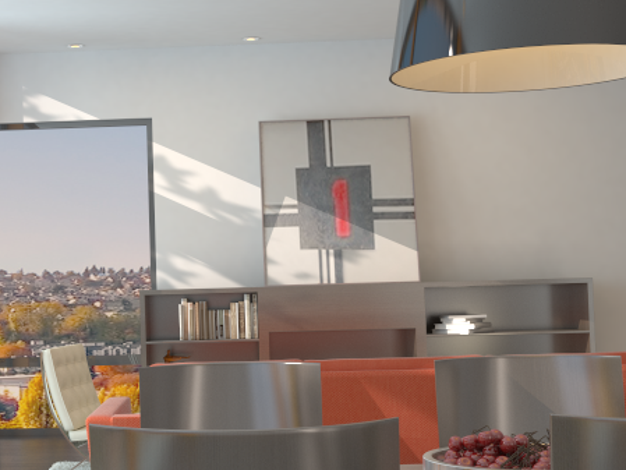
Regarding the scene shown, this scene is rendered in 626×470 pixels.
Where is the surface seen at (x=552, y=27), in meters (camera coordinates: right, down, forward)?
(0.44, -0.39, 2.38)

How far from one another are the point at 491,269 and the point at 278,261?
1754mm

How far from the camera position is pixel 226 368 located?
3.34 metres

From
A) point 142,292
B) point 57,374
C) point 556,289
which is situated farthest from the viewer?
point 556,289

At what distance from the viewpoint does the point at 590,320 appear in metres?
9.54

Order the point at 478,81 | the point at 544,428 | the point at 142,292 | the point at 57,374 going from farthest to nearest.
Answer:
the point at 142,292
the point at 57,374
the point at 544,428
the point at 478,81

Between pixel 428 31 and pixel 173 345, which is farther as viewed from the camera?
pixel 173 345

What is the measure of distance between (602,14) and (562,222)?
799 centimetres

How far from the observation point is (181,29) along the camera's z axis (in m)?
9.43

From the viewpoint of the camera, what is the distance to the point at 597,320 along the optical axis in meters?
10.2

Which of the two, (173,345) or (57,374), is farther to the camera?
(173,345)

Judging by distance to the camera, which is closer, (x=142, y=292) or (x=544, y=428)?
(x=544, y=428)

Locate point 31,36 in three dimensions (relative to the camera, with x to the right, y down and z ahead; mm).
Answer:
(-2170, -1534, 9381)

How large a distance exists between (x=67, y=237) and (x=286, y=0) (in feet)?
9.30

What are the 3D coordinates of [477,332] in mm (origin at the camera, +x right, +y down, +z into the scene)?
(1222, 734, 9535)

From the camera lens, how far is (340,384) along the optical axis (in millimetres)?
5224

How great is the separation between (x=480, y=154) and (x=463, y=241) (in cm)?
72

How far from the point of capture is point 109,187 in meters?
10.1

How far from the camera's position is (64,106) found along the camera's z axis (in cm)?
1002

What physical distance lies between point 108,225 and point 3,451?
211 centimetres

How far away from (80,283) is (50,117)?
139cm

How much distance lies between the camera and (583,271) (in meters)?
10.2

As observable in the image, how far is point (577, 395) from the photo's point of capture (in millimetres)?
3348
